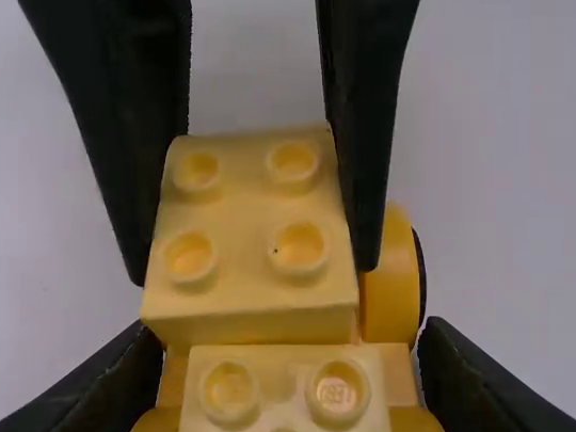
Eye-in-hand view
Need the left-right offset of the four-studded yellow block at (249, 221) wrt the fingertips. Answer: I'd say 0.7 cm to the left.
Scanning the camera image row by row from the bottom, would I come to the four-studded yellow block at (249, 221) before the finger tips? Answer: No.
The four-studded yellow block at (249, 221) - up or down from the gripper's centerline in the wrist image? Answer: Up in the wrist-cam view.
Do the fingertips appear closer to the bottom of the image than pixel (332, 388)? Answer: No.
